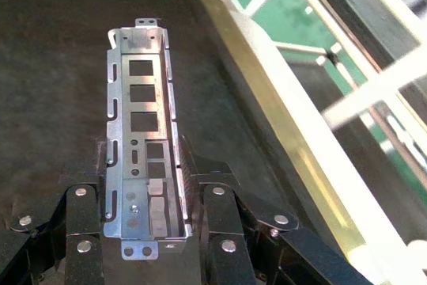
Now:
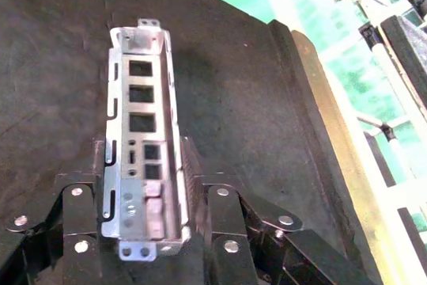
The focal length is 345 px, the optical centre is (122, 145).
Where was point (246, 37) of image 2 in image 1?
[157, 11]
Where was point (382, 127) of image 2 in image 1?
[327, 54]
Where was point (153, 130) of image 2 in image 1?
moved
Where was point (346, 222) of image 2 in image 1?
[273, 151]
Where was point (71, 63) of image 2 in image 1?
out of view
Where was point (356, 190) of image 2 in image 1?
[279, 121]
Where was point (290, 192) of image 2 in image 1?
[219, 138]
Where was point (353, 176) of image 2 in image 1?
[275, 110]
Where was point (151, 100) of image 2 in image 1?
moved
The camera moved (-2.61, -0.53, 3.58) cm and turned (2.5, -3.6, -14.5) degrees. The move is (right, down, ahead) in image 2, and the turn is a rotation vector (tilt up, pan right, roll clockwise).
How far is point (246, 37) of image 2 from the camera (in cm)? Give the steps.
Same point in image 1: (157, 11)
Lens distortion: small
With the camera's turn undone = (157, 11) rotated by (-2.5, 3.6, 14.5) degrees = (209, 42)
Disparity in x = 209 - 246 = -37 px
Pixels from centre = 209 - 122 = 87 px
Depth = (focal length · move right - pixels from centre · move ahead) / disparity = (345 · (-2.61) - 87 · 3.58) / (-37) = (-900.45 - 311.46) / (-37) = -1211.91 / (-37) = 32.8 cm
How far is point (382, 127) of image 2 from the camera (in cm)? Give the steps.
Same point in image 1: (327, 54)
Lens distortion: small
With the camera's turn undone = (327, 54) rotated by (-2.5, 3.6, 14.5) degrees = (371, 125)
Disparity in x = 371 - 382 = -11 px
Pixels from centre = 371 - 122 = 249 px
Depth = (focal length · move right - pixels from centre · move ahead) / disparity = (345 · (-2.61) - 249 · 3.58) / (-11) = (-900.45 - 891.42) / (-11) = -1791.87 / (-11) = 162.9 cm
